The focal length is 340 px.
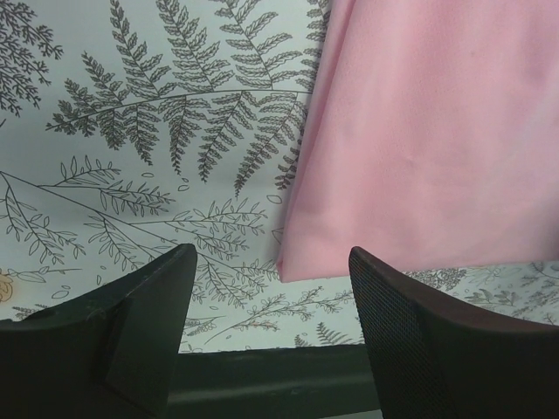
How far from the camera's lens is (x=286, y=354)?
0.868 ft

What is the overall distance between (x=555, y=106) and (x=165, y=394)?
212 millimetres

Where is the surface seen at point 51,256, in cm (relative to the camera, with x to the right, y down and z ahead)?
(-10.7, 2.1, 16.4)

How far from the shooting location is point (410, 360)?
81mm

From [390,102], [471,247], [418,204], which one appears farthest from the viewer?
[471,247]

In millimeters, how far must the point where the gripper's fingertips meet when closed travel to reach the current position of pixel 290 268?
45

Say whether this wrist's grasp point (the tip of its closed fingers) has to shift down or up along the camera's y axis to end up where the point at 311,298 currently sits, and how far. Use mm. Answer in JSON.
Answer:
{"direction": "down", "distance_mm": 40}

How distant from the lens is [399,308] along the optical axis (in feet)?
0.288

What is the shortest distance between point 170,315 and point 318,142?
9.5 cm

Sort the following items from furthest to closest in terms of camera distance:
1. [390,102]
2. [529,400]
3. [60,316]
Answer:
[390,102] > [60,316] > [529,400]

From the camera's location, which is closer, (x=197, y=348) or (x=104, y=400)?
(x=104, y=400)

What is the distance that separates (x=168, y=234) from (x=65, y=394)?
11.4cm

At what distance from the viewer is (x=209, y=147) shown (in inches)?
5.98

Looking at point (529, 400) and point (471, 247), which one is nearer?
point (529, 400)

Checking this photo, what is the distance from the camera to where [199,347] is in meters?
0.233

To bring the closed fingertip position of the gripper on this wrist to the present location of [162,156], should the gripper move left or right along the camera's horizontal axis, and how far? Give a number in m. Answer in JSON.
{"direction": "left", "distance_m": 0.047}

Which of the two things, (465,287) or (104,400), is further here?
(465,287)

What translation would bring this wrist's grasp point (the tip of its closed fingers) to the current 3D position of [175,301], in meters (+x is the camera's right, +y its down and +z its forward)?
(-0.033, 0.014, -0.028)

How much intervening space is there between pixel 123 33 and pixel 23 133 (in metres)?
0.055

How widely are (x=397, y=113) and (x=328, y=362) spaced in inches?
8.55

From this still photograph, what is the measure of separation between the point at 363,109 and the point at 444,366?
0.114 meters

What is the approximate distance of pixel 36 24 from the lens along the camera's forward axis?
0.368 feet

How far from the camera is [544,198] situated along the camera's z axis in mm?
210

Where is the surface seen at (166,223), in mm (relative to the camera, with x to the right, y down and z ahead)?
(-53, 6, 169)

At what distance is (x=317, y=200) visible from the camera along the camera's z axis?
17.1cm

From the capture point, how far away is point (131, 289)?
9.2cm

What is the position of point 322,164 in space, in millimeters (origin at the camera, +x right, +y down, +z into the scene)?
(23, -23, 160)
